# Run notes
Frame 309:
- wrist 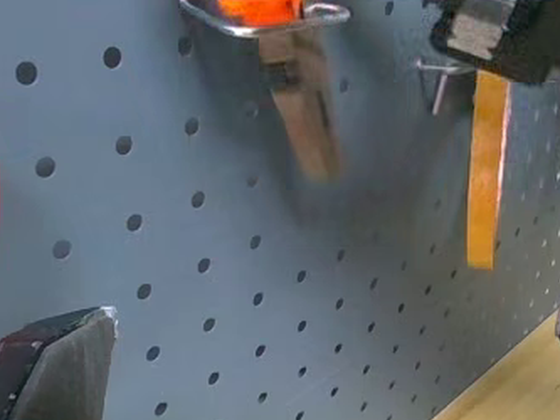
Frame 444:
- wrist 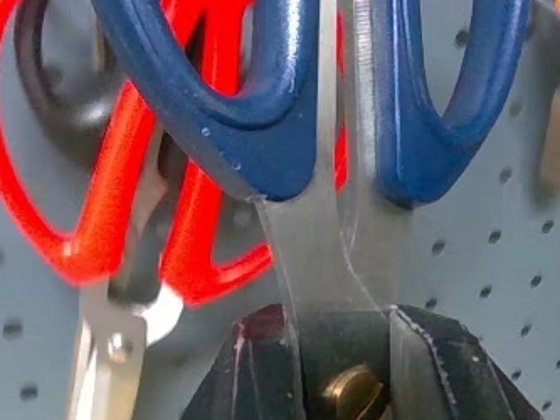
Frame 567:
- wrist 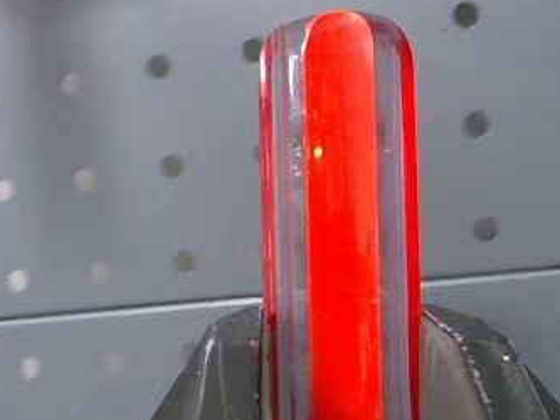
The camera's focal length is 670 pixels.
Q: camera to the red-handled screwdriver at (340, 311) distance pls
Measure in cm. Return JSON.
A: {"answer_cm": 9.3}
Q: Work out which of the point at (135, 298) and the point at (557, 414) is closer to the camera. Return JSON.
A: {"answer": "point at (557, 414)"}
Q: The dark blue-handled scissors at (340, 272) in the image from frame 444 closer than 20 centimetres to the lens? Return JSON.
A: {"answer": true}
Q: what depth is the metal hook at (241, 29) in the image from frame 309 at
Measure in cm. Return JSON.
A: {"answer_cm": 17.7}
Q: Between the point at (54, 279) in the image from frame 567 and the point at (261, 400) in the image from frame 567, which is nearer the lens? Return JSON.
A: {"answer": "point at (261, 400) in the image from frame 567"}
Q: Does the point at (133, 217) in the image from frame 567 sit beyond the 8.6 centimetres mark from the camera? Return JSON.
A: {"answer": true}
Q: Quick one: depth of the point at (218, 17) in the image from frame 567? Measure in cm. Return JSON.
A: {"answer_cm": 16.4}
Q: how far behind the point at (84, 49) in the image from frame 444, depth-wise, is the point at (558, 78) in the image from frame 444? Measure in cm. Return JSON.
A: {"answer_cm": 6.1}
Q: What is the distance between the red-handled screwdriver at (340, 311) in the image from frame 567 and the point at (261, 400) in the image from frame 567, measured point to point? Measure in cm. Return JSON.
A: {"answer_cm": 2.1}
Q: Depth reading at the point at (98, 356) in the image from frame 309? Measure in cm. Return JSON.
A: {"answer_cm": 9.8}
